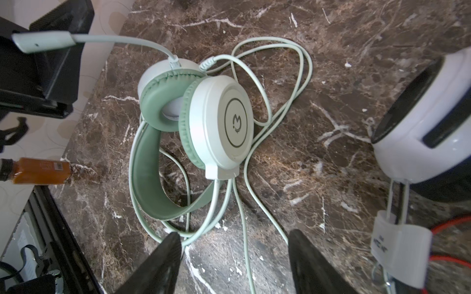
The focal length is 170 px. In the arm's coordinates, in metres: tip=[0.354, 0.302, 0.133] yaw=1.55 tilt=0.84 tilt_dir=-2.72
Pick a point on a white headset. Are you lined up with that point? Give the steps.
White headset: pixel (420, 132)
Where the gripper would land, going straight down: (275, 215)
Offset right in the image ≈ 0.107 m
Offset up in the image ≈ 0.055 m
Image right, in the arm's axes = (cos(yaw), sin(yaw)) = (cos(1.55), sin(1.55)) = (0.021, 1.000)
Image up, in the arm's axes = (-sin(yaw), cos(yaw)) = (-1.000, 0.021)
Move = offset right × image right + offset up × image up = 0.107 × (0.021, 1.000) + 0.055 × (-1.000, 0.021) = (-0.053, 0.108) m
Goal = tip + move = (0.354, 0.302) + (-0.053, 0.108) = (0.301, 0.410) m
Distance to move = √((-0.053)² + 0.108²) = 0.120 m
Lined up (within 0.02 m)? 0.120 ≥ 0.02, so no
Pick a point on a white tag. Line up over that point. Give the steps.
White tag: pixel (397, 244)
Where the gripper would land, going straight down: (275, 215)
Offset right in the image ≈ 0.090 m
Offset up in the image ≈ -0.006 m
Image right, in the arm's axes = (cos(yaw), sin(yaw)) = (cos(1.55), sin(1.55)) = (0.021, 1.000)
Image up, in the arm's axes = (-sin(yaw), cos(yaw)) = (-1.000, 0.021)
Move = offset right × image right + offset up × image up = 0.090 × (0.021, 1.000) + (-0.006) × (-1.000, 0.021) = (0.008, 0.090) m
Goal = tip + move = (0.354, 0.302) + (0.008, 0.090) = (0.362, 0.392) m
Distance to move = √(0.008² + 0.090²) = 0.090 m
Already lined up (within 0.02 m)? 0.090 ≥ 0.02, so no
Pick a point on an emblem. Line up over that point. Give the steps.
Emblem: pixel (236, 124)
Where the gripper would land, going straight down: (275, 215)
Offset right in the image ≈ -0.019 m
Offset up in the image ≈ 0.087 m
Image right, in the arm's axes = (cos(yaw), sin(yaw)) = (cos(1.55), sin(1.55)) = (0.021, 1.000)
Image up, in the arm's axes = (-sin(yaw), cos(yaw)) = (-1.000, 0.021)
Move = offset right × image right + offset up × image up = -0.019 × (0.021, 1.000) + 0.087 × (-1.000, 0.021) = (-0.087, -0.017) m
Goal = tip + move = (0.354, 0.302) + (-0.087, -0.017) = (0.267, 0.285) m
Distance to move = √((-0.087)² + (-0.017)²) = 0.089 m
Already lined up (within 0.02 m)? 0.089 ≥ 0.02, so no
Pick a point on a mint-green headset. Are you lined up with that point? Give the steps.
Mint-green headset: pixel (196, 132)
Where the gripper would land, going straight down: (275, 215)
Offset right in the image ≈ -0.040 m
Offset up in the image ≈ 0.070 m
Image right, in the arm's axes = (cos(yaw), sin(yaw)) = (cos(1.55), sin(1.55)) = (0.021, 1.000)
Image up, in the arm's axes = (-sin(yaw), cos(yaw)) = (-1.000, 0.021)
Move = offset right × image right + offset up × image up = -0.040 × (0.021, 1.000) + 0.070 × (-1.000, 0.021) = (-0.071, -0.039) m
Goal = tip + move = (0.354, 0.302) + (-0.071, -0.039) = (0.283, 0.263) m
Distance to move = √((-0.071)² + (-0.039)²) = 0.081 m
Lined up (within 0.02 m)? 0.081 ≥ 0.02, so no
